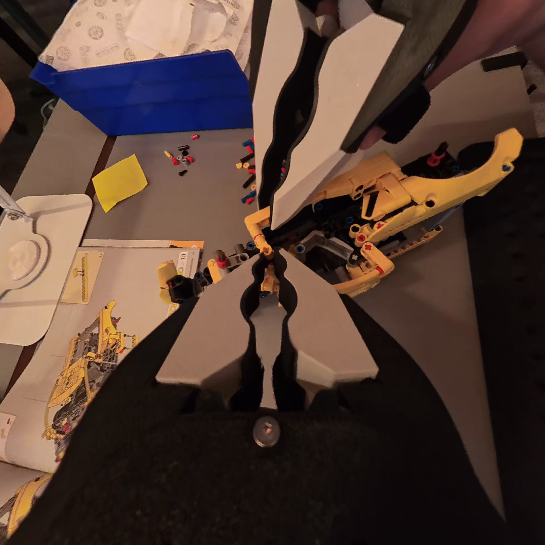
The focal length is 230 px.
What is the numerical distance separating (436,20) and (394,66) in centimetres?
1.4

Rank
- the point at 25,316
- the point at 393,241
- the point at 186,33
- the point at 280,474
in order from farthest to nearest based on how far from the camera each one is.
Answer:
the point at 25,316 → the point at 186,33 → the point at 393,241 → the point at 280,474

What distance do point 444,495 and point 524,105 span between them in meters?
0.42

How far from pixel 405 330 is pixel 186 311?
216mm

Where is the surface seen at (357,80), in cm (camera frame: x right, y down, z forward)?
(3.3, -7.5, 8.9)

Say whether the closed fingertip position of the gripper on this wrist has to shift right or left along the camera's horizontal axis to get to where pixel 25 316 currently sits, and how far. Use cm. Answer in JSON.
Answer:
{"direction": "left", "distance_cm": 33.1}

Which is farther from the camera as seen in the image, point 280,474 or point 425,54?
point 425,54

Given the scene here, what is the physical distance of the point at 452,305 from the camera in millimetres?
221

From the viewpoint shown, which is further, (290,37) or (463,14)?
(290,37)

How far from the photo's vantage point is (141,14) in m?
0.28

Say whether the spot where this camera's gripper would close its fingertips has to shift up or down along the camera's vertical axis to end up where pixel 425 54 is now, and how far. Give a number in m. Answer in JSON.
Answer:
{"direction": "up", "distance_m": 0.058}

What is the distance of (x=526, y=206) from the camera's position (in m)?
0.22

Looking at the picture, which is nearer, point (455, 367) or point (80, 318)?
point (455, 367)

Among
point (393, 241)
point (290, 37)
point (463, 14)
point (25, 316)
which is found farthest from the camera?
point (25, 316)

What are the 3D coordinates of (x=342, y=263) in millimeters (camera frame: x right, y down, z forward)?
(50, -7, 163)

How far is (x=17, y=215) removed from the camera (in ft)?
1.12

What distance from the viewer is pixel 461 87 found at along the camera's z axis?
11.43 inches

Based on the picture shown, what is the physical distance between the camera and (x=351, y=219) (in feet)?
0.53

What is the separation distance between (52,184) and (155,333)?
0.48 m

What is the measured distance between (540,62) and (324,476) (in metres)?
0.25

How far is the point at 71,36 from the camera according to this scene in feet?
0.99

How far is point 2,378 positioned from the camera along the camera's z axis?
0.29m

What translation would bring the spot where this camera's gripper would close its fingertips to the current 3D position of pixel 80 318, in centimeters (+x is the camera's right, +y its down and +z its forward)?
(-24.5, 7.4, 13.9)

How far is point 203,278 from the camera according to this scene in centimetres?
17.1

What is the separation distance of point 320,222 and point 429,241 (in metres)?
0.15

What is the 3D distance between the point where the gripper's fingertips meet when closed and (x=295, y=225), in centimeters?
2.7

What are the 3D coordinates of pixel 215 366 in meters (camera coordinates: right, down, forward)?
(-0.017, 0.027, 0.067)
